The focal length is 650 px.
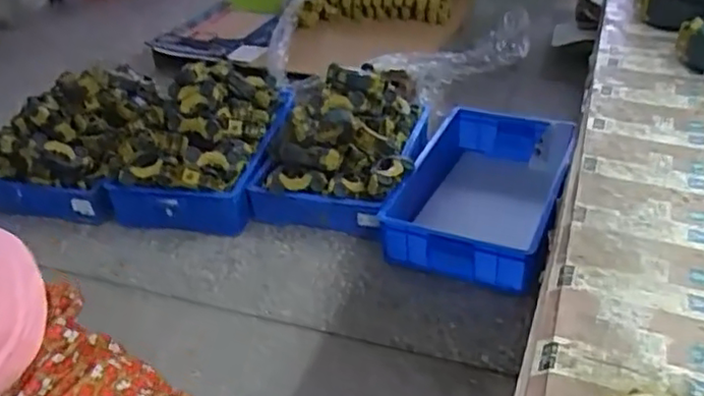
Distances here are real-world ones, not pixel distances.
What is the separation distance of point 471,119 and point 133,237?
3.560 ft

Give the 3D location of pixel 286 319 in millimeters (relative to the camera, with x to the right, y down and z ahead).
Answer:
(-156, 288, 1527)

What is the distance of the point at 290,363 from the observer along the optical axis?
1.400 m

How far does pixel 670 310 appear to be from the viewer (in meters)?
0.516

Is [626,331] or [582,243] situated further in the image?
[582,243]

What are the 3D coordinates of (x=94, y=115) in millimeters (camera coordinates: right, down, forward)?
(-803, -256, 2025)

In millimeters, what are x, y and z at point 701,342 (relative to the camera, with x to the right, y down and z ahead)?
(264, 109, 487)

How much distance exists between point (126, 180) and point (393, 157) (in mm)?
742

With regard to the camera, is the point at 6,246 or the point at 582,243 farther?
the point at 582,243

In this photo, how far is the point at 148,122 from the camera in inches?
77.88

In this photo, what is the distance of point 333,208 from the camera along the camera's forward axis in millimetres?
1763

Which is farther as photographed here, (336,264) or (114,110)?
(114,110)

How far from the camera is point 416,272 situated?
159.0cm

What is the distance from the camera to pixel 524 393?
46.4 cm

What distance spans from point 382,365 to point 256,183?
0.698 m

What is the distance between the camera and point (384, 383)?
4.357 feet

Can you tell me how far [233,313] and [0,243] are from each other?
1231 mm

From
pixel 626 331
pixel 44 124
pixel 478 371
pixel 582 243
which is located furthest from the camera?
pixel 44 124

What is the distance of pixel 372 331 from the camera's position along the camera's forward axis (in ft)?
4.794

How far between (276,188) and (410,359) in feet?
2.142

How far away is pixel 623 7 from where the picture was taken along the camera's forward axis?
1132 mm

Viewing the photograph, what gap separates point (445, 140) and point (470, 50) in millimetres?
939

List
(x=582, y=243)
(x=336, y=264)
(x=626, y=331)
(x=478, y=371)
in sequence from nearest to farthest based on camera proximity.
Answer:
(x=626, y=331)
(x=582, y=243)
(x=478, y=371)
(x=336, y=264)
